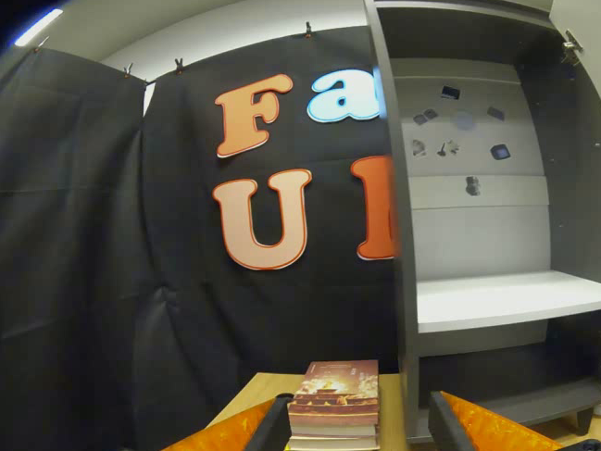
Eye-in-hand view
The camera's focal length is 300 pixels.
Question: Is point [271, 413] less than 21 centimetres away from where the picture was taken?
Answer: yes

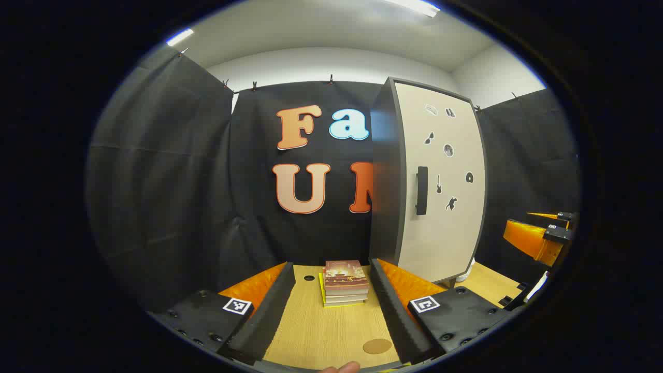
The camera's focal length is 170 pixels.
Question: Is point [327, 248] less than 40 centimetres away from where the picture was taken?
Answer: no

